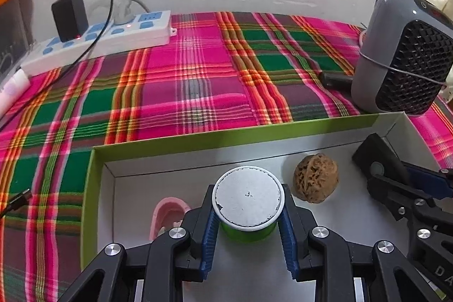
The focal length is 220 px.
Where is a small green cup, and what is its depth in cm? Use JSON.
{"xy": [247, 199], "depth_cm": 9.9}
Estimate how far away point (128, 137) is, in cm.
15.4
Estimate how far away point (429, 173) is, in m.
0.114
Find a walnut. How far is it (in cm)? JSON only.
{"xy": [316, 178], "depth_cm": 12.3}
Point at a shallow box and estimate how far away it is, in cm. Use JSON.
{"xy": [233, 139], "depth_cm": 13.0}
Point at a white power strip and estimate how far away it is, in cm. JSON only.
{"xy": [102, 41], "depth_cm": 21.7}
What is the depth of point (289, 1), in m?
0.412
